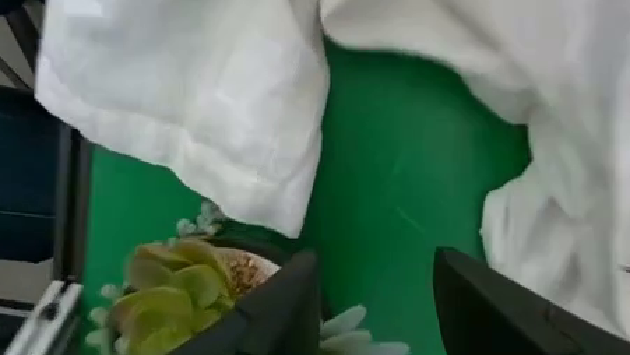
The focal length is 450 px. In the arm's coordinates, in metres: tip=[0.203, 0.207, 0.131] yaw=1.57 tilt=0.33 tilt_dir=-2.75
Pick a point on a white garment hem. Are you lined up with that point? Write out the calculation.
White garment hem: at (197, 104)
Where the gripper would land: (386, 222)
Error right in the image: about -0.093 m
Error up in the image: about 0.060 m
Image right, in the arm's axes = (cos(yaw), sin(yaw)) = (cos(1.57), sin(1.57)) = (0.001, 1.000)
Image up, in the arm's axes = (-sin(yaw), cos(yaw)) = (-1.000, 0.001)
Move = error right * image right + error up * image up = -0.093 * (0.001, 1.000) + 0.060 * (-1.000, 0.001) = (-0.060, -0.093) m
New position = tip + move = (0.203, 0.207) + (-0.060, -0.093) = (0.143, 0.114) m
Length of the move = sqrt((-0.060)^2 + (-0.093)^2) = 0.111 m
Lined up (within 0.02 m)? 0.111 >= 0.02, so no
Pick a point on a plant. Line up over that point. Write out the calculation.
Plant: at (175, 298)
Where the gripper would land: (386, 222)
Error right in the image: about -0.081 m
Error up in the image: about -0.023 m
Image right, in the arm's axes = (cos(yaw), sin(yaw)) = (cos(1.57), sin(1.57)) = (0.001, 1.000)
Image up, in the arm's axes = (-sin(yaw), cos(yaw)) = (-1.000, 0.001)
Move = error right * image right + error up * image up = -0.081 * (0.001, 1.000) + (-0.023) * (-1.000, 0.001) = (0.023, -0.081) m
New position = tip + move = (0.203, 0.207) + (0.023, -0.081) = (0.226, 0.126) m
Length of the move = sqrt(0.023^2 + (-0.081)^2) = 0.084 m
Lined up before moving (within 0.02 m)? 0.084 >= 0.02, so no
